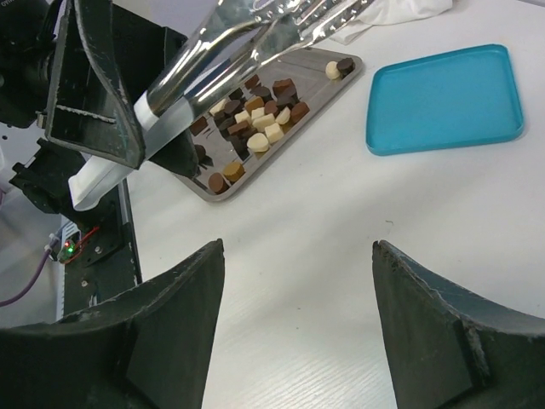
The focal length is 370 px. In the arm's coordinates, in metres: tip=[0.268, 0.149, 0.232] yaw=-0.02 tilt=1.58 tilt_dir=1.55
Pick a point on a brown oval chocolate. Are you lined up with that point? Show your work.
Brown oval chocolate: at (216, 181)
Going straight down, the gripper lands at: (387, 384)
Offset right in the image ≈ -0.206 m
Offset up in the image ≈ 0.289 m
Image right, in the arm's axes = (cos(yaw), sin(yaw)) = (cos(-0.02), sin(-0.02)) = (1.000, -0.020)
Image up, in the arm's axes = (-sin(yaw), cos(yaw)) = (0.020, 1.000)
Move = offset right × image right + offset up × image up = -0.206 × (1.000, -0.020) + 0.289 × (0.020, 1.000) = (-0.200, 0.293) m
New position = tip + move = (0.268, 0.149) + (-0.200, 0.293) = (0.068, 0.442) m
Distance to move = √((-0.200)² + 0.293²) = 0.355 m
Lined up (within 0.02 m)? 0.355 ≥ 0.02, so no
